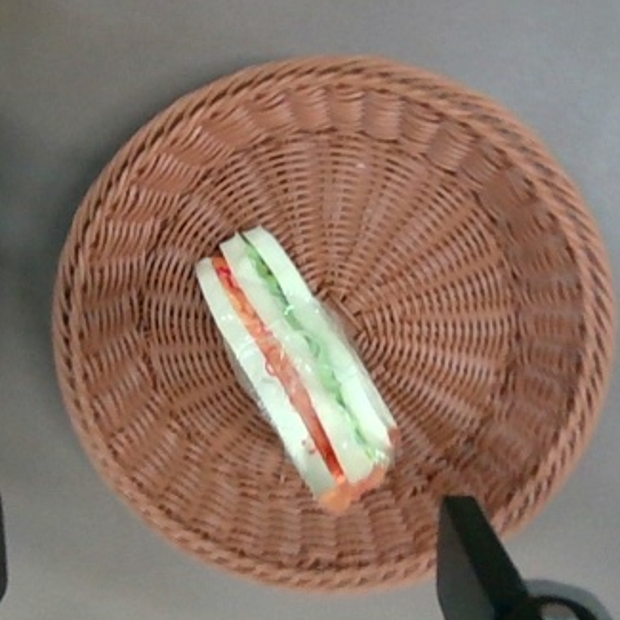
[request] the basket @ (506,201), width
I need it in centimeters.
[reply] 29.1cm
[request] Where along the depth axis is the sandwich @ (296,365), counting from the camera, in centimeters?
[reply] 35.6cm
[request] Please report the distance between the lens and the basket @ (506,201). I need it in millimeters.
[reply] 394mm
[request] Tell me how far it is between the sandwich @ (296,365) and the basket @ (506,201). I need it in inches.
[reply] 5.7in
